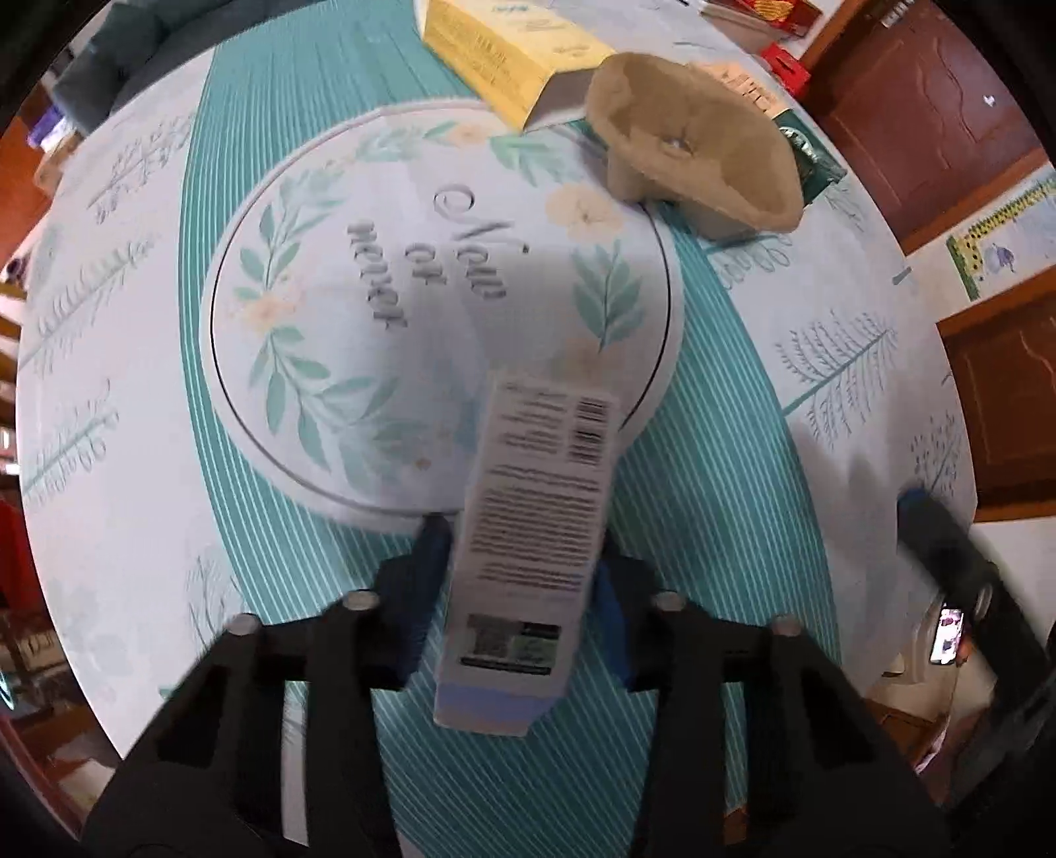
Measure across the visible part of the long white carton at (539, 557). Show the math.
Physical size ~ 3.6 cm
Opposite edges: (454, 543), (595, 567)
Apparent size = sqrt((595 - 454)**2 + (567 - 543)**2) = 143 px
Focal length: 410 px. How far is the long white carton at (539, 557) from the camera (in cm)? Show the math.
Distance = focal length * physical size / apparent size = 410 * 3.6 / 143 = 10.3 cm
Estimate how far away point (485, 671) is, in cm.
9.2
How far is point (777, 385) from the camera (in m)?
0.164
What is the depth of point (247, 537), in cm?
12.2
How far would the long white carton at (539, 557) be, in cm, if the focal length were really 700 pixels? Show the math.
Distance = focal length * physical size / apparent size = 700 * 3.6 / 143 = 17.6 cm
